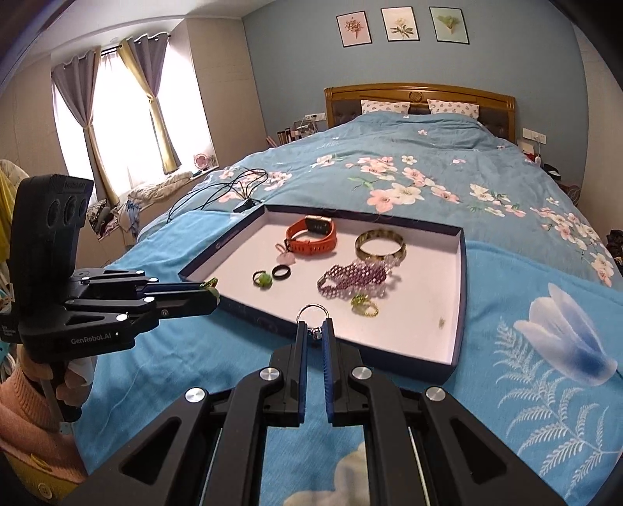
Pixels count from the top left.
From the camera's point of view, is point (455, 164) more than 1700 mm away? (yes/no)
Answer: no
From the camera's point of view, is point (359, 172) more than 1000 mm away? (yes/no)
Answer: no
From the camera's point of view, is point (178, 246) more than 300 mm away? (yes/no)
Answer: yes
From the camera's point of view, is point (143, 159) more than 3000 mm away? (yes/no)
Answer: no
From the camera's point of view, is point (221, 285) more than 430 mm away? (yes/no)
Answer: no
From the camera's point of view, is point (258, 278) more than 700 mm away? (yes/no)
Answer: no
